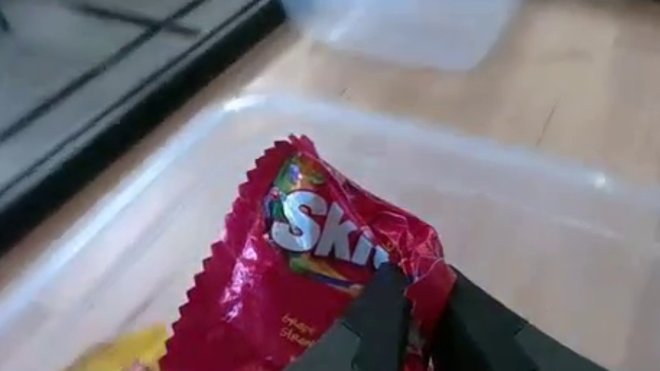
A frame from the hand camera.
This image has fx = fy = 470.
Prompt: So how much further back is the surface at column 532, row 290 than the surface at column 351, row 319, then?
a: 103 mm
b: 70 mm
c: 152 mm
Response: a: 103 mm

Prompt: Who's farther from the camera here, the surface at column 65, row 338 or the surface at column 543, row 90?
a: the surface at column 543, row 90
b: the surface at column 65, row 338
Response: a: the surface at column 543, row 90

Prompt: What depth would a depth sensor at the camera report for the surface at column 572, row 244?
a: 188 mm
b: 364 mm
Response: a: 188 mm

Prompt: How distant is the surface at column 7, row 126 from the surface at column 543, row 90?
a: 514 mm
b: 1967 mm
c: 1006 mm
Response: b: 1967 mm

Prompt: i need the depth for the surface at column 7, row 126
a: 3182 mm
b: 10289 mm
c: 5722 mm
d: 1770 mm
Response: d: 1770 mm

